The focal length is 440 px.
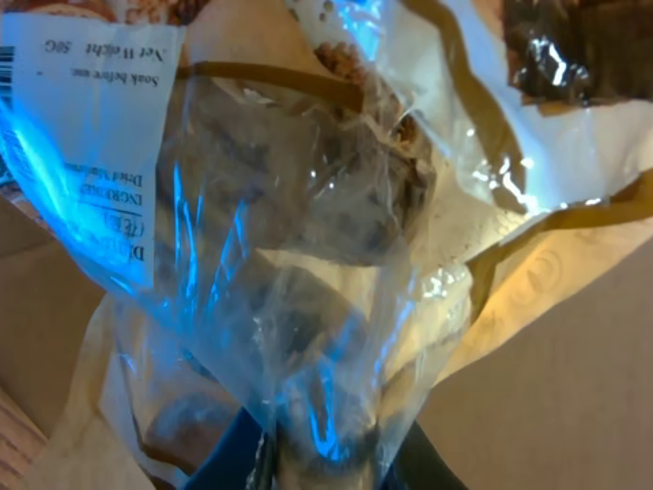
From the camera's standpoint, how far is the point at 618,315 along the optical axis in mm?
231

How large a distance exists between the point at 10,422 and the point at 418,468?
0.794 feet

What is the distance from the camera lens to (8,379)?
225 mm

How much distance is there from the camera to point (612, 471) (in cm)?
27.8

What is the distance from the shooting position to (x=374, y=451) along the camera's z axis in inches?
2.70

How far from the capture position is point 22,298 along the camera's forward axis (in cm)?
21.6

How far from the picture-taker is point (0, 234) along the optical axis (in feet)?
0.661

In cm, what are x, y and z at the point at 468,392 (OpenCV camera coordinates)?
(8.0, 8.3, 24.7)

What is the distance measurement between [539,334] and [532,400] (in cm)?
4.6

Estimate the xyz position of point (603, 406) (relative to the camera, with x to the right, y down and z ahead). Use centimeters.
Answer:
(15.9, 9.3, 25.3)

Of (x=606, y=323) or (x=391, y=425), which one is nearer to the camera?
(x=391, y=425)

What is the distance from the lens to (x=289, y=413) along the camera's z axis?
0.071 m

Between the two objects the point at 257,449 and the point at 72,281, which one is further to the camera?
the point at 72,281

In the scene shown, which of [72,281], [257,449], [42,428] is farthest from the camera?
[42,428]

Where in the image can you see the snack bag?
(301, 230)

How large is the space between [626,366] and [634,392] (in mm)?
20

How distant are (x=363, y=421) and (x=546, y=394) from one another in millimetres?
222

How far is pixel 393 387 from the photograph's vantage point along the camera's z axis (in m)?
0.074
